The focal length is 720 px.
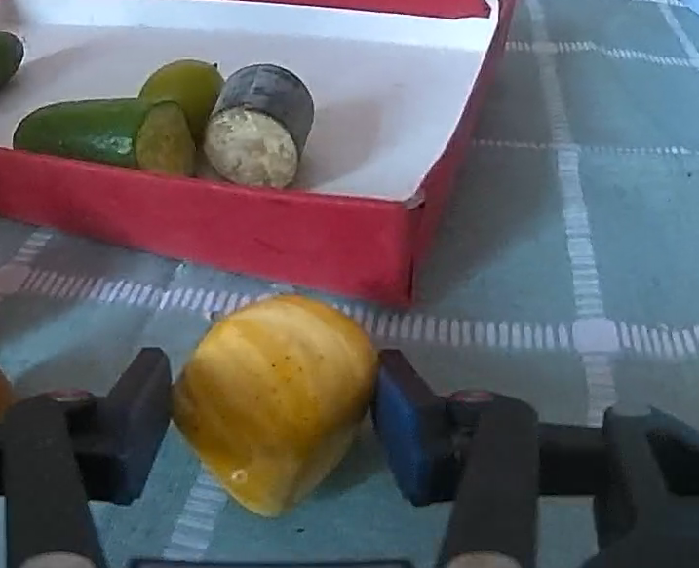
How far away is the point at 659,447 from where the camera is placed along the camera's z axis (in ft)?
0.27

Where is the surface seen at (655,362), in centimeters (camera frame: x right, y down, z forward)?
(8.3, 2.3, 18.5)

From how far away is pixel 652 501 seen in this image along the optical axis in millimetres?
69

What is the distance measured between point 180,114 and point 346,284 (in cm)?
8.9

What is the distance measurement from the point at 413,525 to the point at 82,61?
292mm

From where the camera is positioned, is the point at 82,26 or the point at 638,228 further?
the point at 82,26

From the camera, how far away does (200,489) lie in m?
0.16

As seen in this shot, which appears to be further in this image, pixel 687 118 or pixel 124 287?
pixel 687 118

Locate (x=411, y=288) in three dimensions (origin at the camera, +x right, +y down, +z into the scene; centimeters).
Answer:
(1.7, 0.1, 19.9)

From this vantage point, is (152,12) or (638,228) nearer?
(638,228)

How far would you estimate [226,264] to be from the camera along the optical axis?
0.692 ft

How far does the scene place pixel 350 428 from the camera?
5.26 inches

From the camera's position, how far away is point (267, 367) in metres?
0.13

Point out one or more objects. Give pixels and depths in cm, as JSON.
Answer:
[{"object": "red tray", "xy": [137, 209], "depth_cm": 20.7}]

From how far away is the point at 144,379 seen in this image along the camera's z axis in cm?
11.4

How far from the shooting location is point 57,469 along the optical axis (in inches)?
2.94

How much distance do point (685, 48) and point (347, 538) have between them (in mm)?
332

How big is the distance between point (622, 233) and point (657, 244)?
13 millimetres
